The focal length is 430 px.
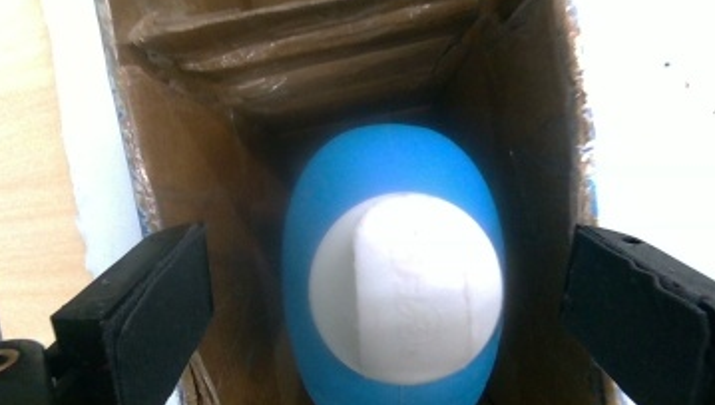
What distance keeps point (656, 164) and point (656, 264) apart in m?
0.230

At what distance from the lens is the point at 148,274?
71 millimetres

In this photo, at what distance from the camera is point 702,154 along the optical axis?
26.3 centimetres

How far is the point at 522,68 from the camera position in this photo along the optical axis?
115 millimetres

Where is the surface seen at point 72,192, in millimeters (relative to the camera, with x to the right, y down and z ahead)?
(-192, -7, 284)

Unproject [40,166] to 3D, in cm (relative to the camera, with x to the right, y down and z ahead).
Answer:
(-21.6, -2.4, 28.5)

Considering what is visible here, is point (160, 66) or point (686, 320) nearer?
point (686, 320)

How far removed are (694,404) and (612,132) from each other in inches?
9.28

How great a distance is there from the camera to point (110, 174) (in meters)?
0.275

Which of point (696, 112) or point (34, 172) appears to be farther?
point (34, 172)

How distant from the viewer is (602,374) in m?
0.086

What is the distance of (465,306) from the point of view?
0.223ft

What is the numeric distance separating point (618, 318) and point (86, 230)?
30.0cm

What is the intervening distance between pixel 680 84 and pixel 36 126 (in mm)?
410

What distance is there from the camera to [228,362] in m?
0.122

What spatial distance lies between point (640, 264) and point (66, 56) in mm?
329

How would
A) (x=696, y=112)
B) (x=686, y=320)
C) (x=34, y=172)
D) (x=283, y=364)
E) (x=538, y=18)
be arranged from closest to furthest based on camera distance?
(x=686, y=320), (x=538, y=18), (x=283, y=364), (x=696, y=112), (x=34, y=172)

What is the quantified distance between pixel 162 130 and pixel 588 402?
0.415ft

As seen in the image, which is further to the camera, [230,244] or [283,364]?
[283,364]

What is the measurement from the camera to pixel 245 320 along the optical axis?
0.141m

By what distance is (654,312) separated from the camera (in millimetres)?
70

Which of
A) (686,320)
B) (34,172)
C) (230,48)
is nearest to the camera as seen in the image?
(686,320)

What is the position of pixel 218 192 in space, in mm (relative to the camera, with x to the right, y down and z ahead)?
(-46, -3, 140)
